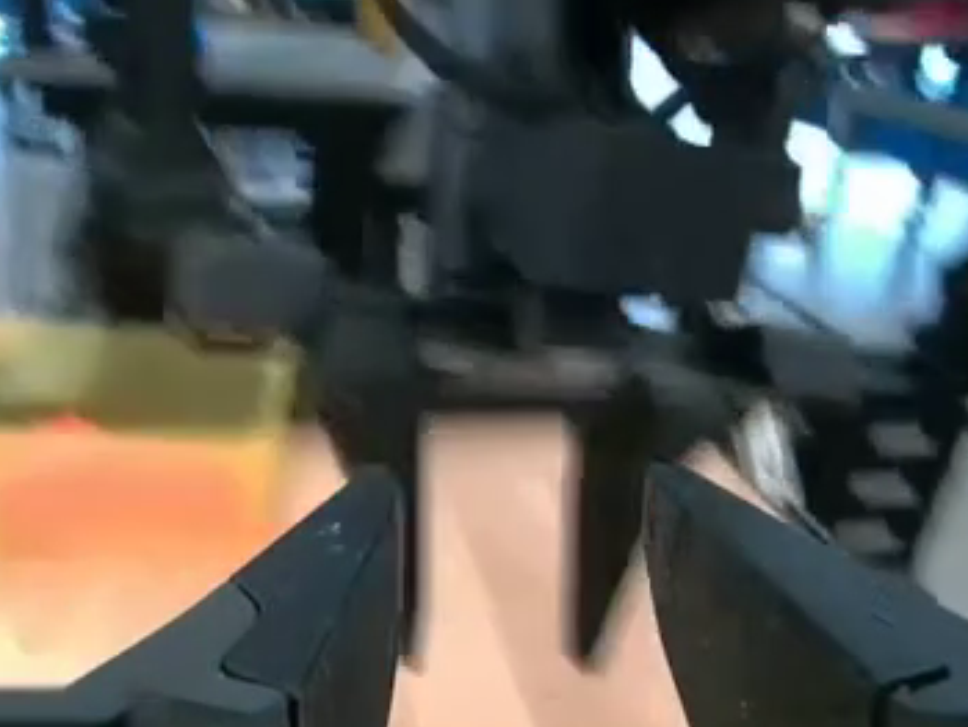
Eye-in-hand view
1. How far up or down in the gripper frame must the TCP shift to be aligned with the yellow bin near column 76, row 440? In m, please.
0.113 down
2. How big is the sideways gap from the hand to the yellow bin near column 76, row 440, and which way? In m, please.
0.173 left
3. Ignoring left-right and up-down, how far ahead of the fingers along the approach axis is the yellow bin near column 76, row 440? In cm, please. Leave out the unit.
26.8
